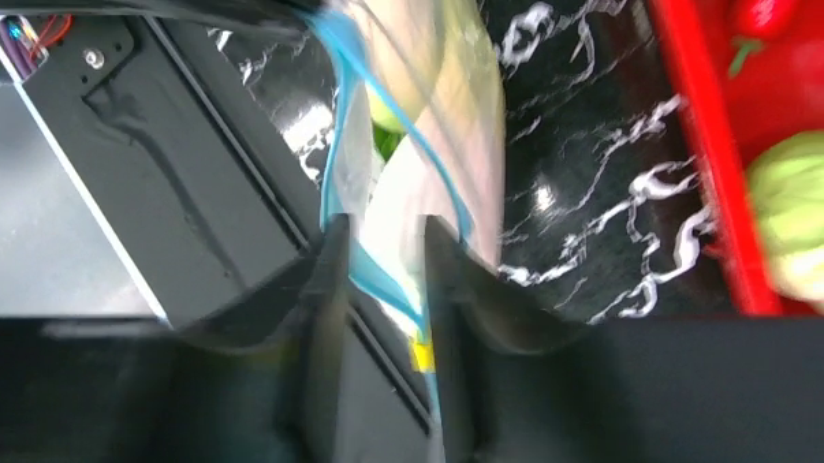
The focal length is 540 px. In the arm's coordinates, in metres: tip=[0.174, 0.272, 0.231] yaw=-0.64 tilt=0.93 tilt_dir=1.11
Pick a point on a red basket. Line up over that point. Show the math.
Red basket: at (737, 116)
Spot straight below the gripper: (466, 197)
Offset right in the picture ≈ 0.169 m
Offset up in the picture ≈ 0.050 m
Picture right, in the arm's axes = (cos(yaw), sin(yaw)) = (cos(-0.64), sin(-0.64)) = (0.802, -0.597)
Picture up, in the arm's axes = (-sin(yaw), cos(yaw)) = (0.597, 0.802)
Move = offset right × picture right + offset up × picture up = 0.169 × (0.802, -0.597) + 0.050 × (0.597, 0.802) = (0.165, -0.061) m
New position = tip + move = (0.174, 0.272) + (0.165, -0.061) = (0.339, 0.211) m
Distance to move = √(0.165² + (-0.061)²) = 0.176 m
Already lined up (within 0.02 m)? 0.176 ≥ 0.02, so no
